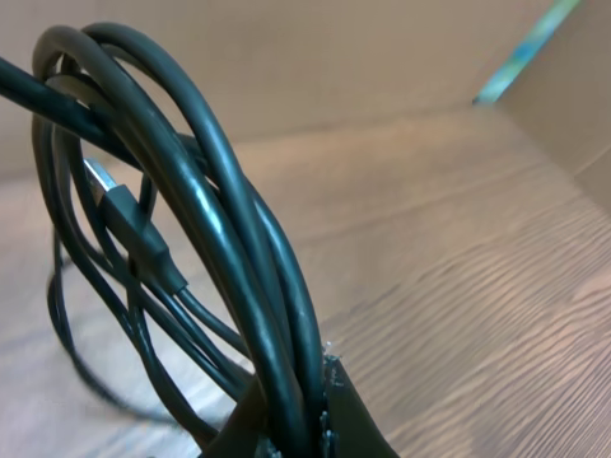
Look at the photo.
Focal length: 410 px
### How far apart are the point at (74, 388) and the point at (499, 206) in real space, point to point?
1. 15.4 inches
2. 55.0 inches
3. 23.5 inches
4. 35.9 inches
3

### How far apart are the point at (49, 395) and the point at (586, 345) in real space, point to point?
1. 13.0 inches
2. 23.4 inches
2

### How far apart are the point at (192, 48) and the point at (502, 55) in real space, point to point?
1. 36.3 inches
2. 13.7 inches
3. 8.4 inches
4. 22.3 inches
4

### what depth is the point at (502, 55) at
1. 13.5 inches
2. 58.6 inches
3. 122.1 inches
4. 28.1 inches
4

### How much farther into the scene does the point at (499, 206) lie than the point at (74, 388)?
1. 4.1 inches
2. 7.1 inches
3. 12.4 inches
3

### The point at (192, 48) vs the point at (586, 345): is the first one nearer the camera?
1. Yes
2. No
1

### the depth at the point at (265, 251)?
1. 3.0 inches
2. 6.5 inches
1

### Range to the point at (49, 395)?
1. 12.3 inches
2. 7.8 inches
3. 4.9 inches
1

